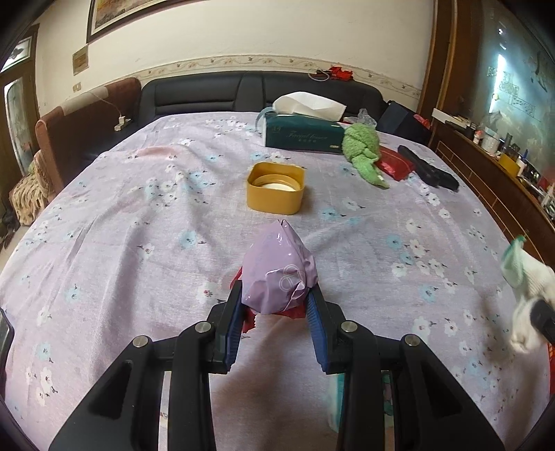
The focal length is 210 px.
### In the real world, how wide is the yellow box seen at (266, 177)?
6.0 cm

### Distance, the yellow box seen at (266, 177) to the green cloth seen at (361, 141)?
18.9 cm

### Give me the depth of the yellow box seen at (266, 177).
26.2 cm

